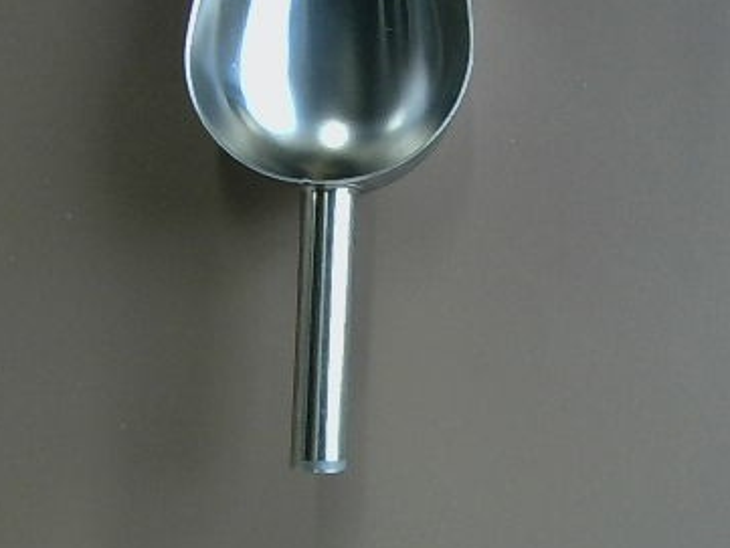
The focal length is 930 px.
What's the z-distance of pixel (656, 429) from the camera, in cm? 34.0 cm.
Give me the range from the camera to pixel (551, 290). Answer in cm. 34.5 cm.
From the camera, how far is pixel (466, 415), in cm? 35.1 cm.
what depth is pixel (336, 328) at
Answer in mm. 315 mm.
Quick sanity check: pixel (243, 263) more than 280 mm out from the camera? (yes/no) Yes.
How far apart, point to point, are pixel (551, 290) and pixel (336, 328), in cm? 8.6 cm.
